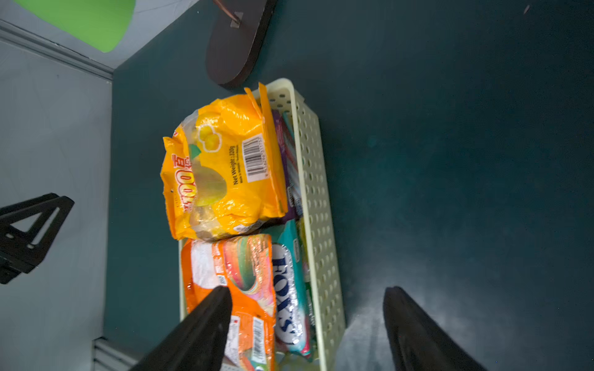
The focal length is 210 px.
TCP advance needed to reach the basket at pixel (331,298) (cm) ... 8
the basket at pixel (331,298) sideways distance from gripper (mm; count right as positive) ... 28
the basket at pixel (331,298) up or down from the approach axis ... down
